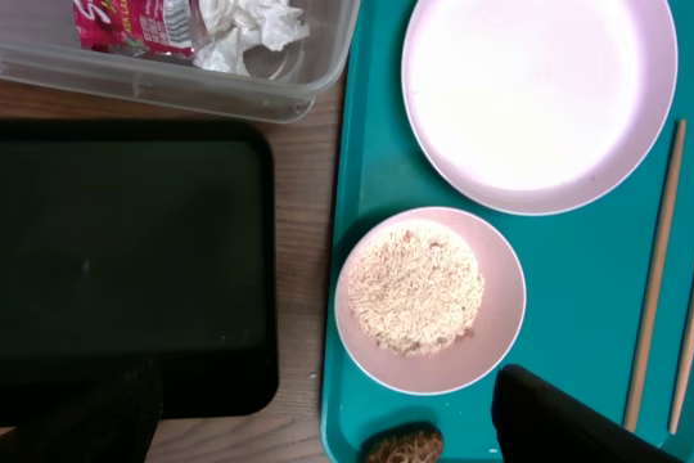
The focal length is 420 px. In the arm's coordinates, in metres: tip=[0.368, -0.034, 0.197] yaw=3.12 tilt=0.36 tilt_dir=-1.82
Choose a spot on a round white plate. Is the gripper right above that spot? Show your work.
Round white plate: at (540, 76)
Spot straight below the gripper: (303, 250)
Gap right in the picture ≈ 0.162 m
Gap up in the picture ≈ 0.123 m
Picture right, in the arm's axes = (cos(yaw), sin(yaw)) = (cos(3.12), sin(3.12)) = (-1.000, 0.022)
Picture up, in the arm's axes = (-sin(yaw), cos(yaw)) = (-0.022, -1.000)
Move = gap right × picture right + gap up × picture up = 0.162 × (-1.000, 0.022) + 0.123 × (-0.022, -1.000) = (-0.165, -0.119) m
New position = tip + move = (0.368, -0.034) + (-0.165, -0.119) = (0.203, -0.153) m
Length of the move = √((-0.165)² + (-0.119)²) = 0.203 m
Lined up (within 0.02 m)? 0.203 ≥ 0.02, so no
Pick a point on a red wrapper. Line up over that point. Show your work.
Red wrapper: at (135, 27)
Spot straight below the gripper: (303, 250)
Gap right in the picture ≈ -0.091 m
Gap up in the picture ≈ 0.127 m
Picture right, in the arm's axes = (cos(yaw), sin(yaw)) = (cos(3.12), sin(3.12)) = (-1.000, 0.022)
Picture up, in the arm's axes = (-sin(yaw), cos(yaw)) = (-0.022, -1.000)
Move = gap right × picture right + gap up × picture up = -0.091 × (-1.000, 0.022) + 0.127 × (-0.022, -1.000) = (0.088, -0.129) m
New position = tip + move = (0.368, -0.034) + (0.088, -0.129) = (0.456, -0.163) m
Length of the move = √(0.088² + (-0.129)²) = 0.156 m
Lined up to begin with (within 0.02 m)? 0.156 ≥ 0.02, so no
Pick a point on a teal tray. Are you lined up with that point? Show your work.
Teal tray: at (582, 248)
Spot straight below the gripper: (303, 250)
Gap right in the picture ≈ 0.208 m
Gap up in the picture ≈ 0.002 m
Picture right, in the arm's axes = (cos(yaw), sin(yaw)) = (cos(3.12), sin(3.12)) = (-1.000, 0.022)
Picture up, in the arm's axes = (-sin(yaw), cos(yaw)) = (-0.022, -1.000)
Move = gap right × picture right + gap up × picture up = 0.208 × (-1.000, 0.022) + 0.002 × (-0.022, -1.000) = (-0.208, 0.003) m
New position = tip + move = (0.368, -0.034) + (-0.208, 0.003) = (0.160, -0.031) m
Length of the move = √((-0.208)² + 0.003²) = 0.208 m
Lined up (within 0.02 m)? 0.208 ≥ 0.02, so no
